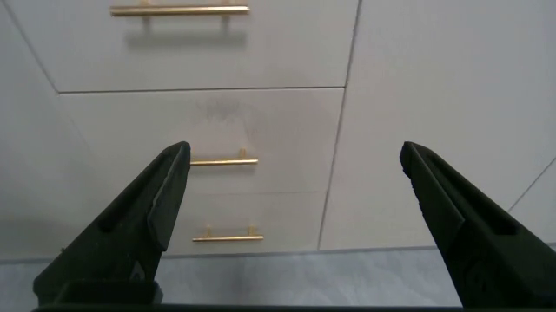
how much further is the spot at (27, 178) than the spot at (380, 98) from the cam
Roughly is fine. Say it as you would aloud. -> Nine centimetres.
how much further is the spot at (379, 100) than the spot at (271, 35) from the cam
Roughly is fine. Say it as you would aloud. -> Eight centimetres.
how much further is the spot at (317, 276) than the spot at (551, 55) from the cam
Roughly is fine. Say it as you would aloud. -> Thirty-two centimetres.
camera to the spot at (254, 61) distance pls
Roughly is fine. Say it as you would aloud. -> Thirty-eight centimetres.
